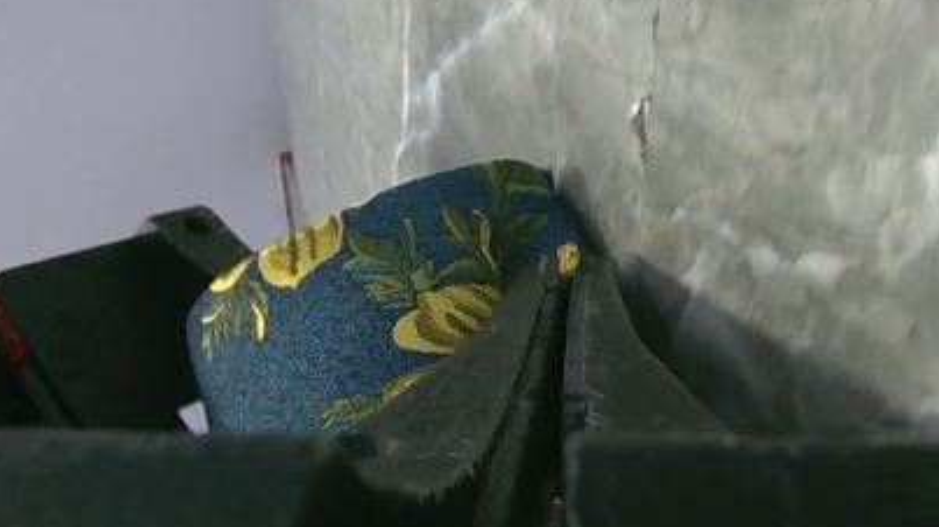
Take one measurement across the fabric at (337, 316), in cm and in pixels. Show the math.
True span: about 7.3 cm
Opposite edges: (205, 405), (546, 177)
Span in pixels = sqrt((546 - 205)^2 + (405 - 177)^2) = 410 px
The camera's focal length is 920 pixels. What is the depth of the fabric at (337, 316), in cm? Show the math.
Depth = focal length * true span / span in pixels = 920 * 7.3 / 410 = 16.4 cm
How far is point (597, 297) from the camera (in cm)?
12.2
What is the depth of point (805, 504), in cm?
3.2
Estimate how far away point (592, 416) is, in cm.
8.3
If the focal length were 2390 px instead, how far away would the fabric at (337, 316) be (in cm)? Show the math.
Depth = focal length * true span / span in pixels = 2390 * 7.3 / 410 = 42.6 cm
